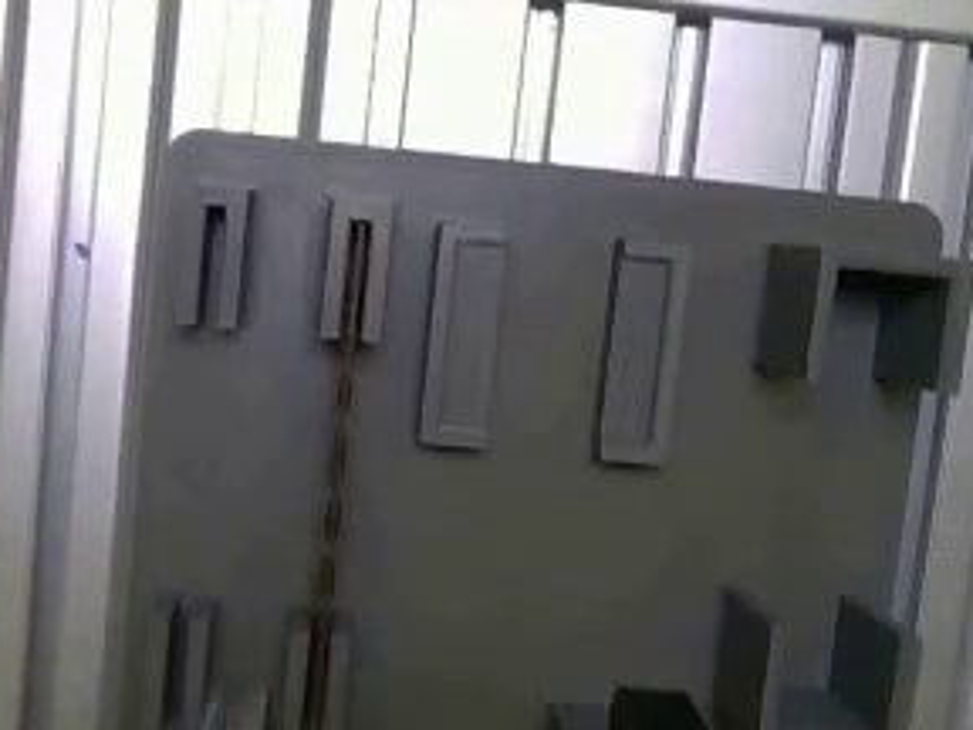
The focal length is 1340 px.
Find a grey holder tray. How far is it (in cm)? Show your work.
Location: (640, 410)
Endpoints: (131, 518), (891, 593)
Size in the image = √((891 - 131)² + (593 - 518)²) = 764 px
Actual size ≈ 20.6 cm
Distance from the camera = focal length × actual size / size in the image = 1340 × 20.6 / 764 = 36.1 cm
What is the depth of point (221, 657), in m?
0.358
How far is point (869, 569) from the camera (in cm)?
36.0
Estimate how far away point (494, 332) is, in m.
0.345
